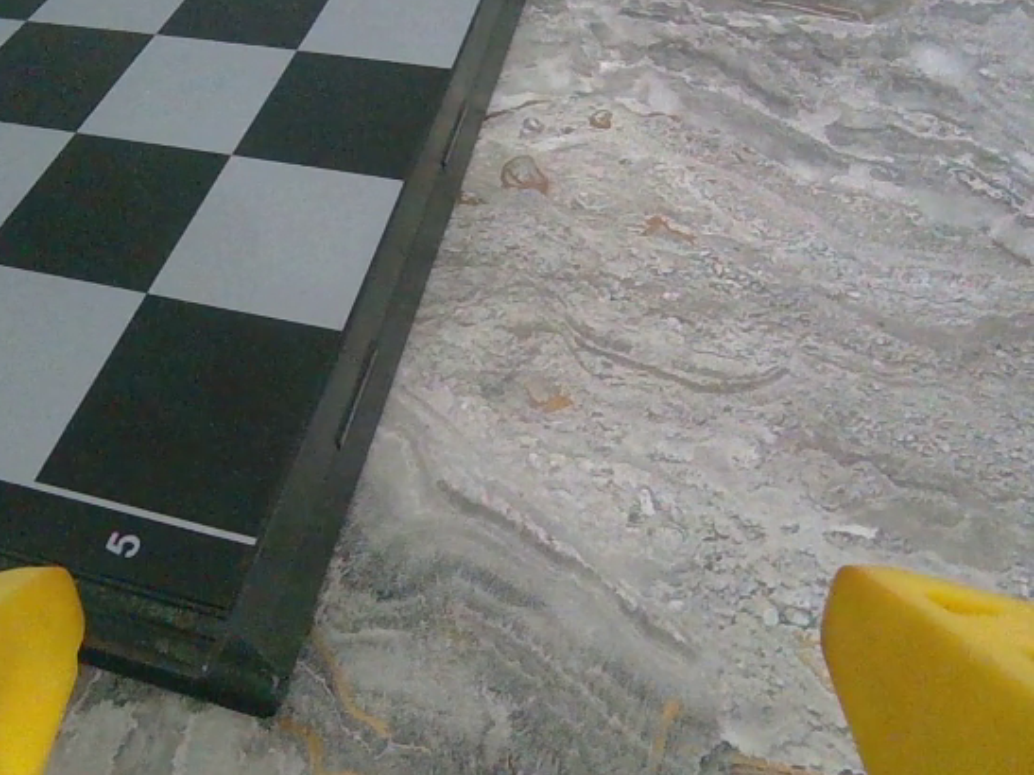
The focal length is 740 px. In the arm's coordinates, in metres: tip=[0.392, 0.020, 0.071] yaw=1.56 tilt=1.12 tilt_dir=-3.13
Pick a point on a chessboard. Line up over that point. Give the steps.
Chessboard: pixel (108, 163)
Where the gripper would land: (460, 706)
Error right in the picture ~ -0.076 m
Error up in the picture ~ 0.101 m
Picture right, in the arm's axes = (cos(yaw), sin(yaw)) = (cos(1.56), sin(1.56)) = (0.011, 1.000)
Picture up, in the arm's axes = (-sin(yaw), cos(yaw)) = (-1.000, 0.011)
Move = error right * picture right + error up * picture up = -0.076 * (0.011, 1.000) + 0.101 * (-1.000, 0.011) = (-0.102, -0.075) m
Goal = tip + move = (0.392, 0.020) + (-0.102, -0.075) = (0.290, -0.055) m
Length of the move = sqrt((-0.102)**2 + (-0.075)**2) = 0.127 m
Already lined up (within 0.02 m)? 0.127 >= 0.02, so no
